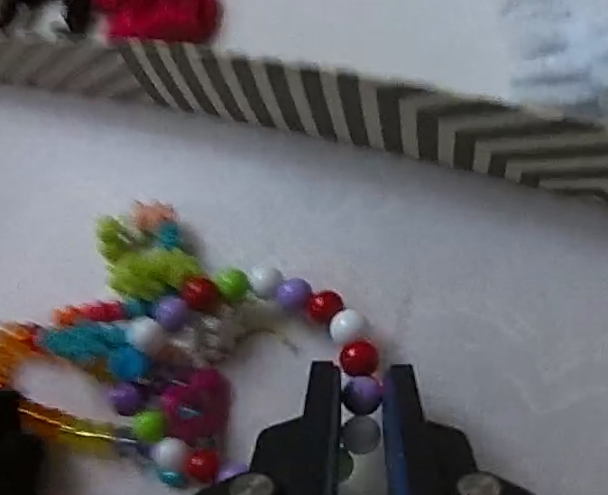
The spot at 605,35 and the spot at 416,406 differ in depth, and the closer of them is the spot at 416,406.
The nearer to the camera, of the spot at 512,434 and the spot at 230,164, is the spot at 512,434.
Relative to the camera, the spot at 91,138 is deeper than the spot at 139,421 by 66 millimetres.
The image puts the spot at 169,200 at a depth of 180 millimetres.
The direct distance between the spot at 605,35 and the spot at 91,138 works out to 182 millimetres.
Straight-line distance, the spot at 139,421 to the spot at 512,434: 96 millimetres.
